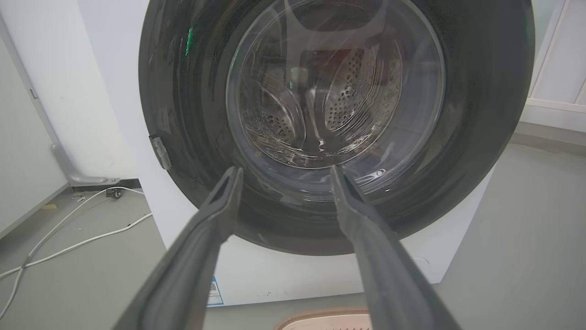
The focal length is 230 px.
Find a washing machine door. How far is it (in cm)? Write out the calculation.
Pixel: (192, 114)
Edges: (147, 128), (515, 128)
Size in pixels = 515 - 147 = 368 px
Real size ≈ 48.9 cm
Depth = focal length * real size / size in pixels = 230 * 48.9 / 368 = 30.6 cm
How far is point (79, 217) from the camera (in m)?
0.87
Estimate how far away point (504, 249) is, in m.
0.65
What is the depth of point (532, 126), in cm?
134.9
